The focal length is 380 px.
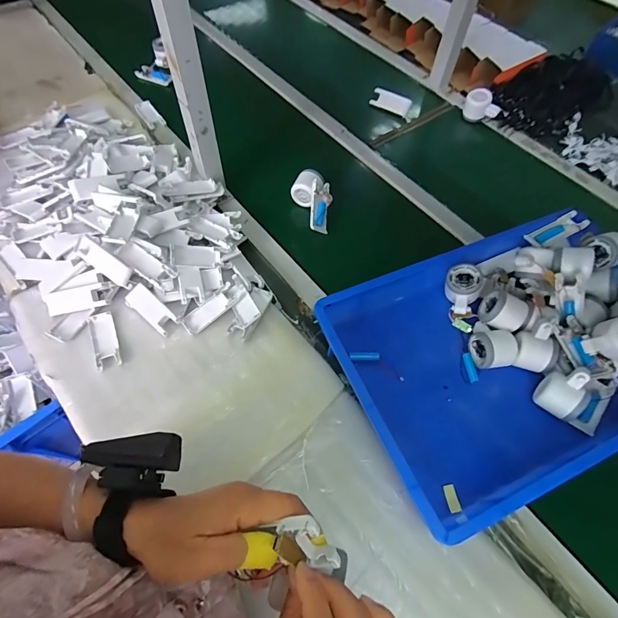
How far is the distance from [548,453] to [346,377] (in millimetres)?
313

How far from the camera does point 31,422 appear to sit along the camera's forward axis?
58.9cm

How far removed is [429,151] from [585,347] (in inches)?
25.34

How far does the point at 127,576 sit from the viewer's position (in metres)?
0.254

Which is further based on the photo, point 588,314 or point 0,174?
point 0,174

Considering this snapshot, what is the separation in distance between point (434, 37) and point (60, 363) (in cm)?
122.2

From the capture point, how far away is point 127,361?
0.595m

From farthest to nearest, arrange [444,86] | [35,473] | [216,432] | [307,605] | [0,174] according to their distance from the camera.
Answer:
[444,86]
[0,174]
[216,432]
[35,473]
[307,605]

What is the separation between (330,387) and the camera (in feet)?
1.927

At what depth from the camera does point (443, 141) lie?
3.260 ft

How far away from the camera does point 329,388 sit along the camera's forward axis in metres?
0.586

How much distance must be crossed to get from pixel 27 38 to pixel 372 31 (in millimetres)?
992

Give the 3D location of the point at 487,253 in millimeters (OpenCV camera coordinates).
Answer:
(326, -100, 702)

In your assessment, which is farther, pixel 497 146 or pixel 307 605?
pixel 497 146

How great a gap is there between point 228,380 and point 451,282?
0.408 metres

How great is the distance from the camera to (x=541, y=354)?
0.597m

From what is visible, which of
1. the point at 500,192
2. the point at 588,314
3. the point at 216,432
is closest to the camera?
the point at 216,432

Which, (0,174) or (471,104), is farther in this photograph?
(471,104)

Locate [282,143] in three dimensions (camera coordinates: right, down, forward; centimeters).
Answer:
(-7.3, -44.4, 102.7)

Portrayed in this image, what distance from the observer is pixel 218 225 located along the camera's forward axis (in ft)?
2.317

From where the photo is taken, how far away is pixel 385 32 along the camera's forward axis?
117.4 centimetres

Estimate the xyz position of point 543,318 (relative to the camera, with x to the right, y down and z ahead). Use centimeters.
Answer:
(37.0, 1.6, 60.5)

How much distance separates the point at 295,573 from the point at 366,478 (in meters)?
0.303
